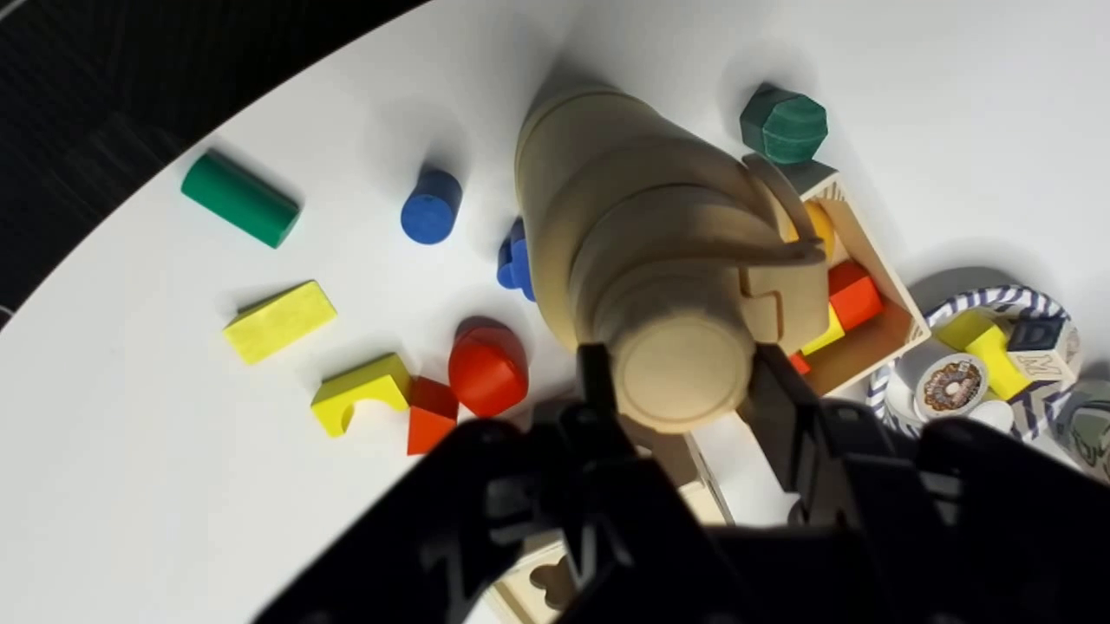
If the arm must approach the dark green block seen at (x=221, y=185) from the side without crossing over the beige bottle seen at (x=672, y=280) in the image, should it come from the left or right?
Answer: left
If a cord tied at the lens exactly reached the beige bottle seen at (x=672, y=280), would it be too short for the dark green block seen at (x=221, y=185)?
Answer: yes
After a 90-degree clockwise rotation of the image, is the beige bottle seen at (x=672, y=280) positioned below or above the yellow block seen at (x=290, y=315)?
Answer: below
